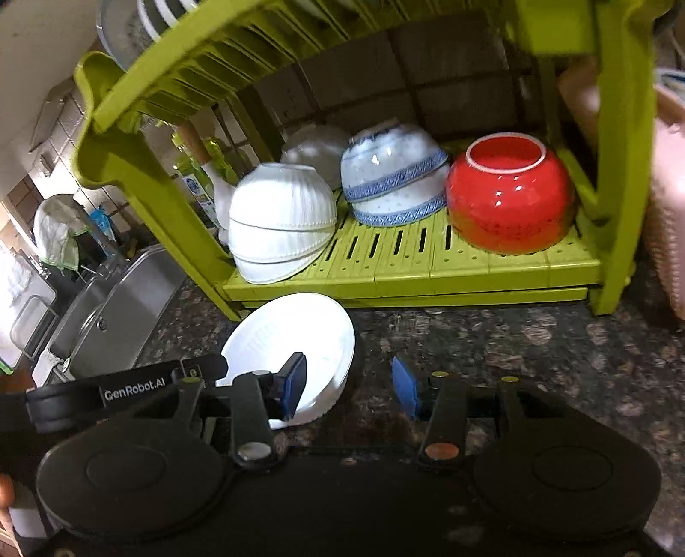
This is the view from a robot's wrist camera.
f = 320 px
how far away is pixel (495, 187) from the camera in this shot
1. 14.3 centimeters
2. 33.4 centimeters
3. 21.9 centimeters
4. 9.4 centimeters

3. 21.9 centimeters

Report the depth value at pixel (492, 253).
1. 37.4 centimeters
2. 16.4 centimeters
3. 10.9 centimeters
4. 24.8 centimeters

4. 24.8 centimeters

What's the distance from my viewpoint to pixel (366, 401)?
1. 47.6 centimeters
2. 26.2 centimeters
3. 14.4 centimeters
4. 7.9 centimeters

2. 26.2 centimeters

How far is it from pixel (495, 187) over to pixel (581, 360)?
1. 6.6 centimeters
2. 23.9 centimeters
3. 15.6 centimeters
4. 10.2 centimeters

3. 15.6 centimeters

